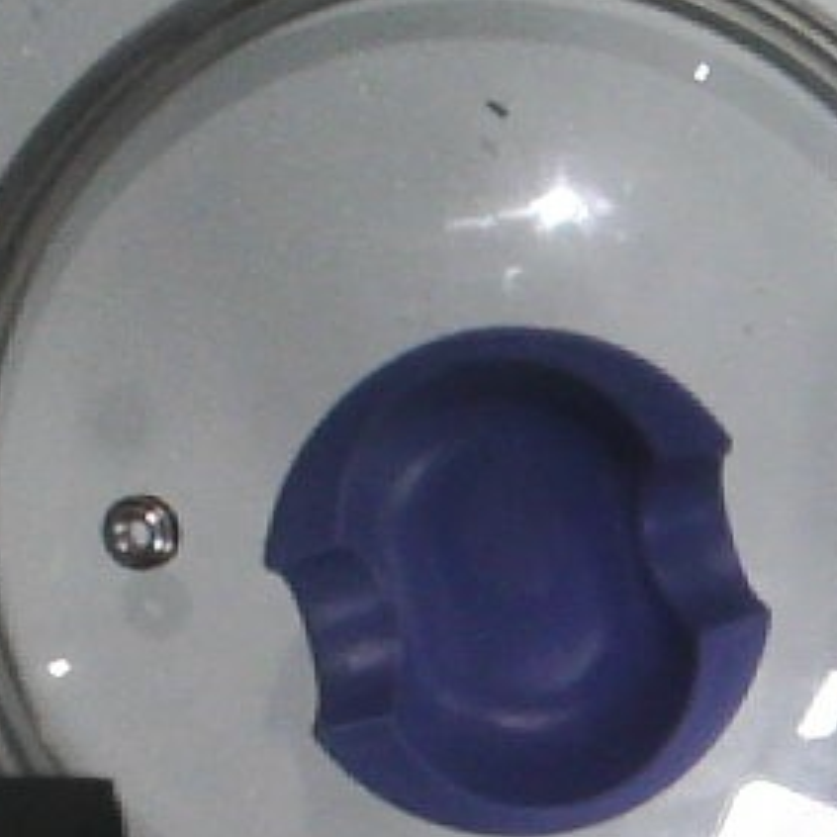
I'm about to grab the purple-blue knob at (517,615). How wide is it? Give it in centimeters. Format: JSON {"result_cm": 5.3}
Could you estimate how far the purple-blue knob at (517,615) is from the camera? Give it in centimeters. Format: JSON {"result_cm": 18.1}
